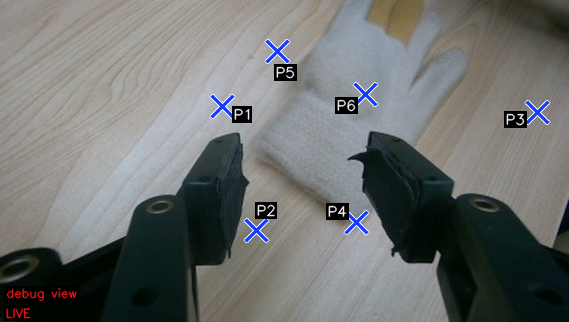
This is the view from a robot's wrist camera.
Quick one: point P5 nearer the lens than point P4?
Nope
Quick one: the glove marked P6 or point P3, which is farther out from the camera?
Point P3 is further.
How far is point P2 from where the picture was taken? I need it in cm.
16.4 cm from the camera.
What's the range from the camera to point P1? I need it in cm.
The depth is 19.1 cm.
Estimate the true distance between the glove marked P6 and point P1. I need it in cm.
It's about 9.2 cm.
